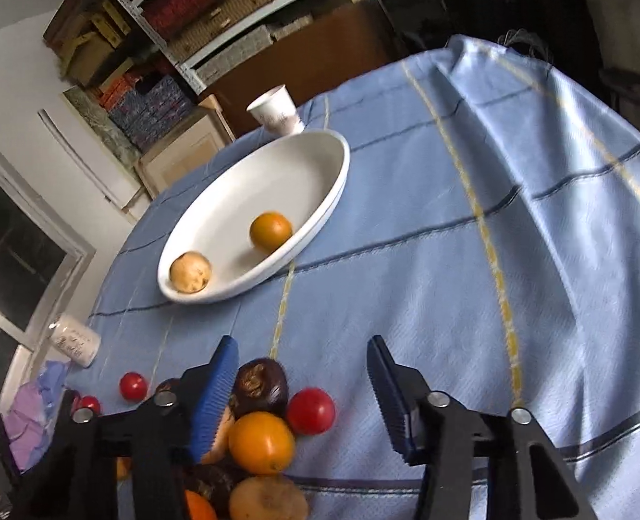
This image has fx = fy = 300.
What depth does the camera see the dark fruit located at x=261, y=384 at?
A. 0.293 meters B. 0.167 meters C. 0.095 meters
B
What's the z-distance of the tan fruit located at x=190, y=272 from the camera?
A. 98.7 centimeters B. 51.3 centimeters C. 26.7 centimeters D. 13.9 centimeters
C
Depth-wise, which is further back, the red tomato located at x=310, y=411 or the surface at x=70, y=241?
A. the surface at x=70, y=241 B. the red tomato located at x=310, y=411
A
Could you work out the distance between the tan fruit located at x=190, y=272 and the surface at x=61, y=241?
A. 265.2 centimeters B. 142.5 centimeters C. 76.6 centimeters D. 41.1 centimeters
B
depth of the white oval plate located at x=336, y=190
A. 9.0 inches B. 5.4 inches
A
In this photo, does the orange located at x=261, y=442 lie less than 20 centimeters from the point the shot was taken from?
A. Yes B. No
A
